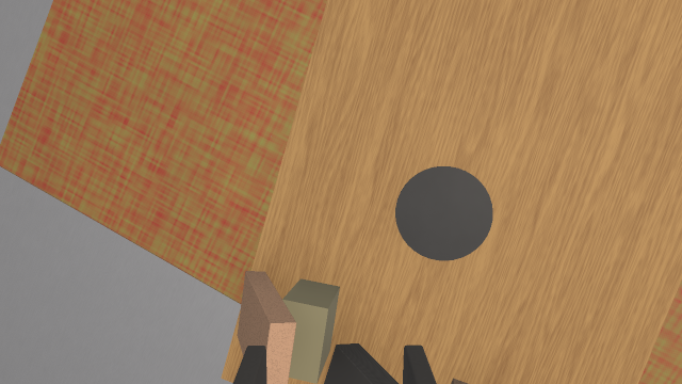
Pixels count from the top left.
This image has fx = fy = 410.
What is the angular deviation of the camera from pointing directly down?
10°
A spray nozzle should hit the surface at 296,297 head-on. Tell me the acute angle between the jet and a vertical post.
89°
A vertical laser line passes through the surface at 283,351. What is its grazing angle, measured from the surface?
59°
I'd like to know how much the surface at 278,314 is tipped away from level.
90°
